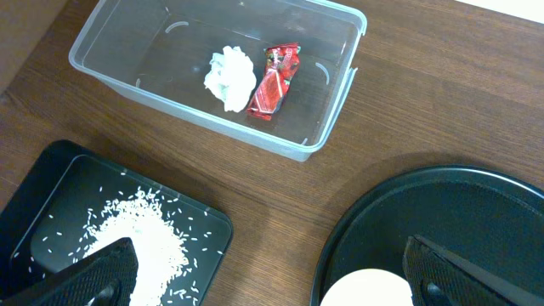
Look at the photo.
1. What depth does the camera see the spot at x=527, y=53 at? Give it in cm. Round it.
Approximately 41 cm.
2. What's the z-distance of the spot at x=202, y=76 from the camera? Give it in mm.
Approximately 419 mm.
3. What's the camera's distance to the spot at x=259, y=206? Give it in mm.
Approximately 364 mm.
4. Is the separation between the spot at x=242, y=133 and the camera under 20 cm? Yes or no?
No.
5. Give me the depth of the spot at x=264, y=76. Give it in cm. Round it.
Approximately 38 cm.
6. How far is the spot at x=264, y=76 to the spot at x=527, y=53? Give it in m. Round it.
Approximately 0.40 m.
